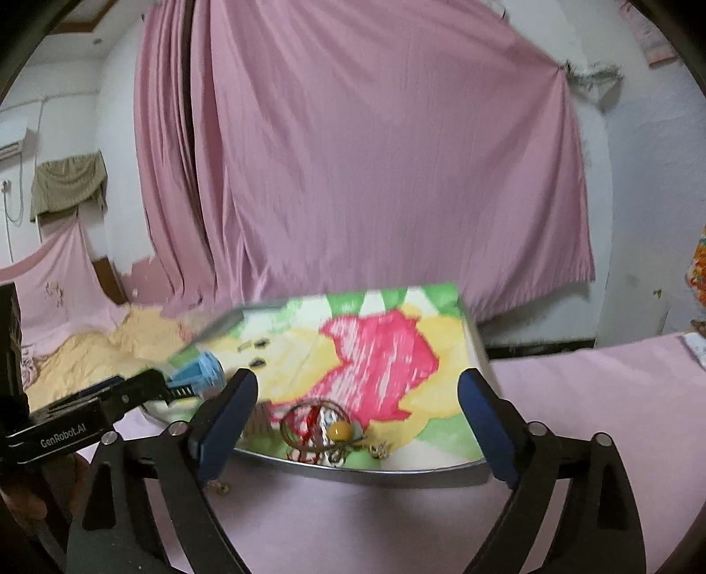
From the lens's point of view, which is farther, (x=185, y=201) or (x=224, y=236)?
(x=185, y=201)

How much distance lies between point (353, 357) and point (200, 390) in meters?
0.169

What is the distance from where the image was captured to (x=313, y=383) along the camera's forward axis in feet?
0.878

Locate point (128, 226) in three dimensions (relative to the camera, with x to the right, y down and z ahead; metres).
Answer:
(-1.728, -0.545, 1.474)

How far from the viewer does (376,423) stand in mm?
205

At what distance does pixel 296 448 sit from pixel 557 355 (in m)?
0.273

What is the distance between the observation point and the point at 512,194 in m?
0.776

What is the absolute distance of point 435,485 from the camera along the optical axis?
0.137m

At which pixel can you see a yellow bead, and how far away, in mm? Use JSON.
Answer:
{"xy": [340, 431], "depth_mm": 178}

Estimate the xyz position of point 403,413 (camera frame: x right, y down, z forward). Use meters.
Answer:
(0.040, 0.097, 0.210)

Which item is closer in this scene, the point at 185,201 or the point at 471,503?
the point at 471,503

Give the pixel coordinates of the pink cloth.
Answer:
[596, 398]

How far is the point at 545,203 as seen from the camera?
740mm

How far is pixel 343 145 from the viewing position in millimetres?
858

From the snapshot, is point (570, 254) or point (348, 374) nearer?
point (348, 374)

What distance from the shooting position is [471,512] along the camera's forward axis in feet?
0.387

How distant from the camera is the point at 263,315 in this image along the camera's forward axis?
0.410 metres

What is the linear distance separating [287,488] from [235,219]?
100.8 cm

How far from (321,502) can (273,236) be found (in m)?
0.933
